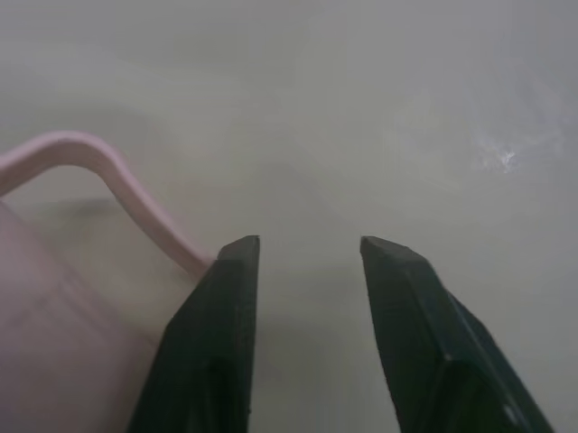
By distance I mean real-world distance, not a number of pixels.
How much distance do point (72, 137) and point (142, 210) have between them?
2.7 cm

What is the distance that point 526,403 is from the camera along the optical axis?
0.056m

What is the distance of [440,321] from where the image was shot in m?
0.062

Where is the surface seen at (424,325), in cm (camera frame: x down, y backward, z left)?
(1.9, -6.3, -2.4)

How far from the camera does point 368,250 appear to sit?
0.295 ft

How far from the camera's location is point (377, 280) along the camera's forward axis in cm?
8.5

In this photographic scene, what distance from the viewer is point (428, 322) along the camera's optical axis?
6.2 cm

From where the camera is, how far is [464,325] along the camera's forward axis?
62 mm

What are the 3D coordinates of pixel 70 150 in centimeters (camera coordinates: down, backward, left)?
(-1.8, -9.5, 5.8)

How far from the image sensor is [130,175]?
0.341ft

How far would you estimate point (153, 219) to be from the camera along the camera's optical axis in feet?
0.323

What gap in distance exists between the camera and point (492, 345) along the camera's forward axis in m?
0.061

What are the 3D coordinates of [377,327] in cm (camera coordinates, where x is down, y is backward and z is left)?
(2.6, -8.4, -2.1)

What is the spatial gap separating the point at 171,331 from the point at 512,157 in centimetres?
13.0
